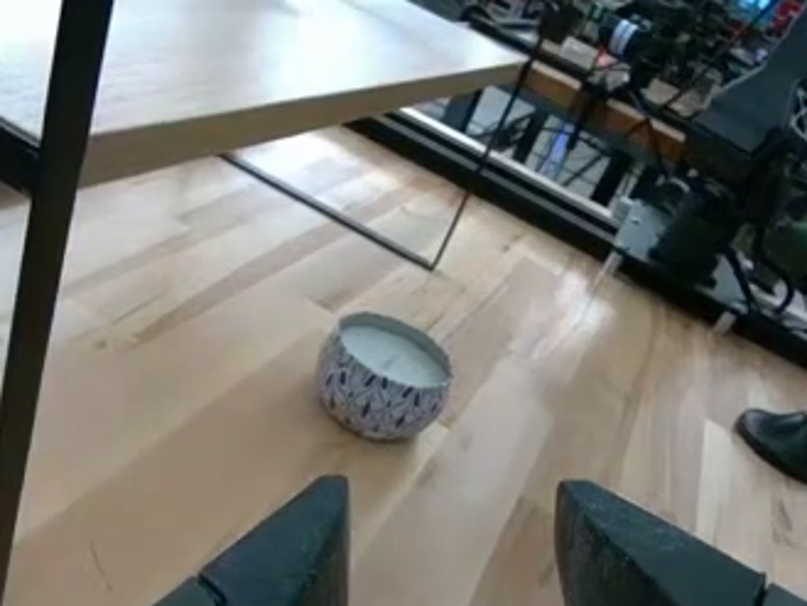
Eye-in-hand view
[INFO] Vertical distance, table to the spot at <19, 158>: 14.3 centimeters.
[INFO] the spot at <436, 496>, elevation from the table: 0.0 centimeters.
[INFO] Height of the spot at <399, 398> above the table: 2.8 centimeters.
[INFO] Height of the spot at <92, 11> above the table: 17.1 centimeters.
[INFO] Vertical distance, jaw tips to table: 13.8 centimeters.
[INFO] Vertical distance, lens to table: 20.5 centimeters.
